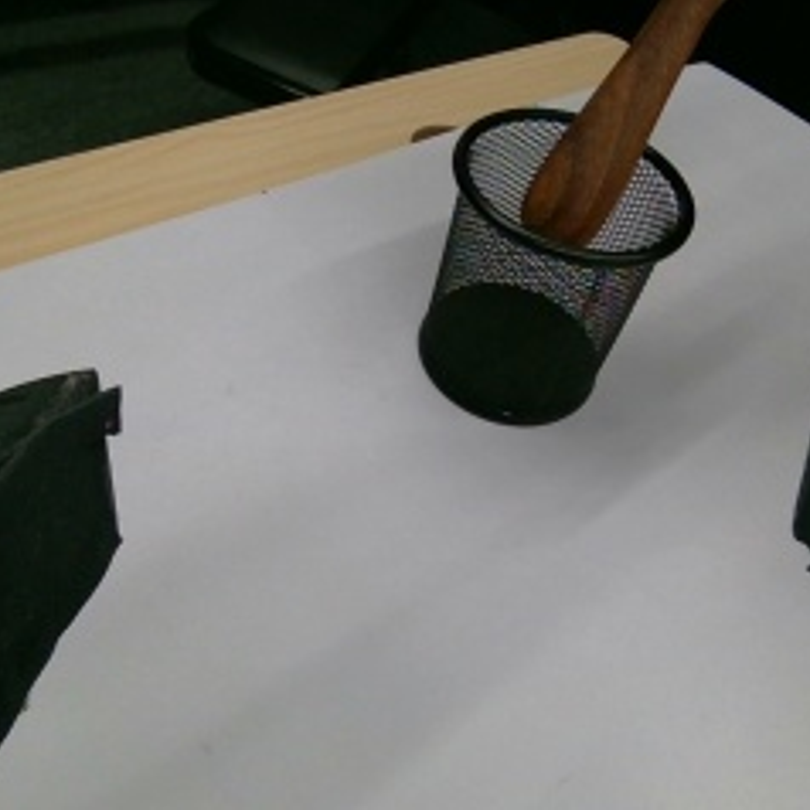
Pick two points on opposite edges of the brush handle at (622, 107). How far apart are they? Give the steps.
Physical size ≈ 2.2 cm
Opposite edges: (596, 92), (652, 124)
Size in pixels = √((652 − 596)² + (124 − 92)²) = 64 px
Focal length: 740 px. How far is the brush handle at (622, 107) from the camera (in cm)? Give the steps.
Depth = focal length × physical size / size in pixels = 740 × 2.2 / 64 = 25.4 cm
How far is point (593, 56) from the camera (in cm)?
59.3
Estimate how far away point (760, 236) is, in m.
0.436
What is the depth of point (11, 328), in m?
0.313
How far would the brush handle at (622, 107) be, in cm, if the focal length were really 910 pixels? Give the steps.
Depth = focal length × physical size / size in pixels = 910 × 2.2 / 64 = 31.3 cm
